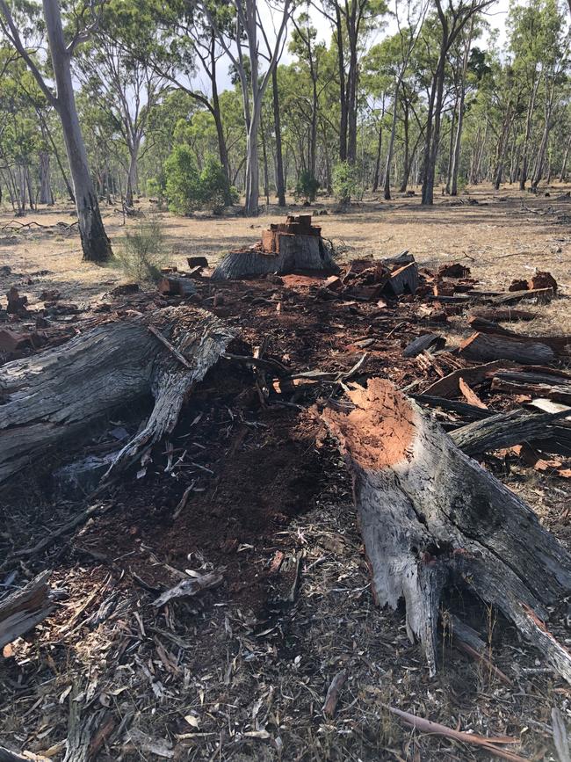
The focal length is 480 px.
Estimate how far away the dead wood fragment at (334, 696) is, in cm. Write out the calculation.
Endpoints: (344, 669), (328, 717)
Real size ≈ 19.9 cm
Size in pixels = √((344 - 328)² + (717 - 669)²) = 51 px
Depth = focal length · real size / size in pixels = 480 · 19.9 / 51 = 187.3 cm
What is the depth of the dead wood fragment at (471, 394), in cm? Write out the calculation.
Endpoints: (459, 378), (487, 409)
Real size ≈ 31.1 cm
Size in pixels = √((487 - 459)² + (409 - 378)²) = 42 px
Depth = focal length · real size / size in pixels = 480 · 31.1 / 42 = 355.4 cm
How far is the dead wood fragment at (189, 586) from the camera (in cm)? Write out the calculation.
Endpoints: (152, 602), (223, 577)
Real size ≈ 35.7 cm
Size in pixels = √((223 - 152)² + (602 - 577)²) = 75 px
Depth = focal length · real size / size in pixels = 480 · 35.7 / 75 = 228.5 cm
